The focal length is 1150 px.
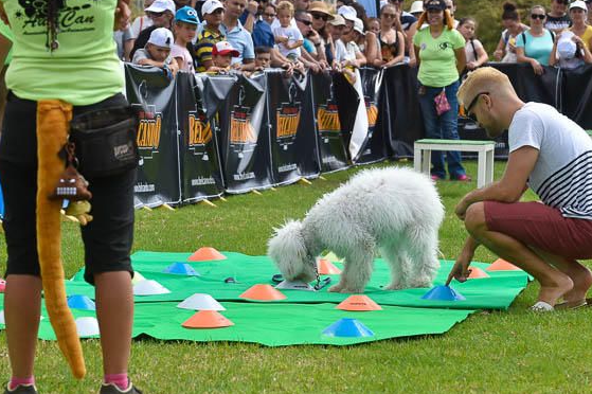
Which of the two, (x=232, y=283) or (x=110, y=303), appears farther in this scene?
(x=232, y=283)

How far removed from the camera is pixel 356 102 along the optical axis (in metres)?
17.3

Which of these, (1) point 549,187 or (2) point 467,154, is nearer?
(1) point 549,187

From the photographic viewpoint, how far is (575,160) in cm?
683

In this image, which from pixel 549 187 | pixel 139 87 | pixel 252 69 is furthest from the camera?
pixel 252 69

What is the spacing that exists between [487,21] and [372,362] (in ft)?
121

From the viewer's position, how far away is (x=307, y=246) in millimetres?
7755

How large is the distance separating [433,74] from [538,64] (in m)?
3.01

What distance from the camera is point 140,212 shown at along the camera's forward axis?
11.7 metres

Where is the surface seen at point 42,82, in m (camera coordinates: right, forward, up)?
(-0.95, 4.30, 0.43)

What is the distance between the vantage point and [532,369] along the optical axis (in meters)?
5.46

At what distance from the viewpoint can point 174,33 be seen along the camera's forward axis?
43.3ft

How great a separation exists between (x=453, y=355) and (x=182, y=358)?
4.47ft

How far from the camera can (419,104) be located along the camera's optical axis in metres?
17.1

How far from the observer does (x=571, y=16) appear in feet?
58.2

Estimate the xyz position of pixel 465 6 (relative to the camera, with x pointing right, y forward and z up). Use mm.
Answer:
(6530, 44126, 7326)

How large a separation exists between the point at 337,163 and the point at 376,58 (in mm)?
2117

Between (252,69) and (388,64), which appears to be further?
(388,64)

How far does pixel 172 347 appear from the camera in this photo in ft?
19.6

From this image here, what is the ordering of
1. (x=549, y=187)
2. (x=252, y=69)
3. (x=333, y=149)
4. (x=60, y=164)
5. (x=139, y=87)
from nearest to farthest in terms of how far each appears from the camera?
(x=60, y=164), (x=549, y=187), (x=139, y=87), (x=252, y=69), (x=333, y=149)

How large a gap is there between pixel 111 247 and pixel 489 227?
3.14m

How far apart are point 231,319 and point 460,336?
1.37m

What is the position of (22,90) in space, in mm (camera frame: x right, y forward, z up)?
(-1028, 4333, 400)
